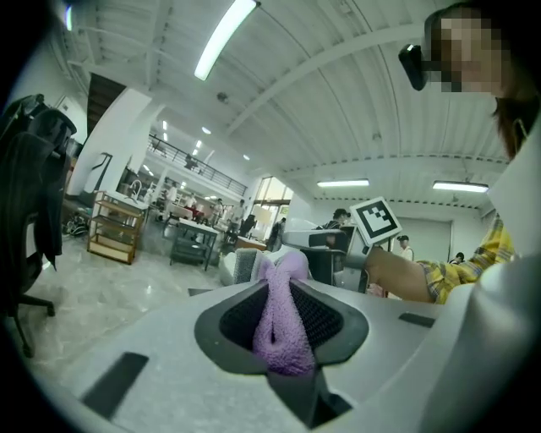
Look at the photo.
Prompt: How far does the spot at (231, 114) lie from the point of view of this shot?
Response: 2.09 m

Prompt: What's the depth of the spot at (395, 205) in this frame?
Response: 3.08 m

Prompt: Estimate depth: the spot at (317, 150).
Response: 2.50 m

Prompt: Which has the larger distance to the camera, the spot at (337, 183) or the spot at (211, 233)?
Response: the spot at (337, 183)

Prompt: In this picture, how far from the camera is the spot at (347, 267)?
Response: 0.18 m

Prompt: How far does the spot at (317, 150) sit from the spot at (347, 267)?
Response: 2.87 m

